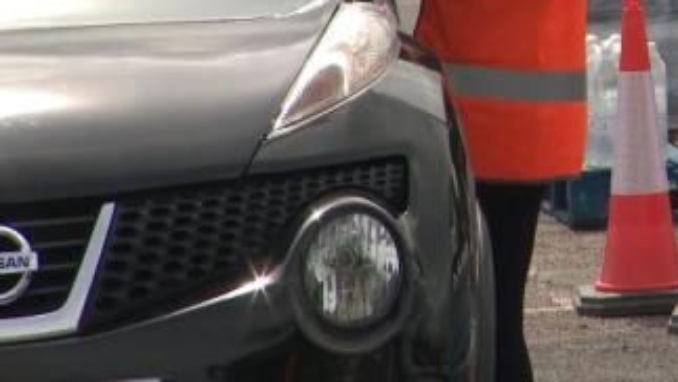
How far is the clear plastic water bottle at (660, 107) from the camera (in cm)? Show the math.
Edge pixels: (652, 41), (665, 159)
Actual span ≈ 40.2 cm
Span in the image = √((665 − 652)² + (159 − 41)²) = 119 px
Focal length ≈ 5960 px
Distance from the camera = focal length × actual span ÷ span in the image = 5960 × 40.2 ÷ 119 = 2013.4 cm
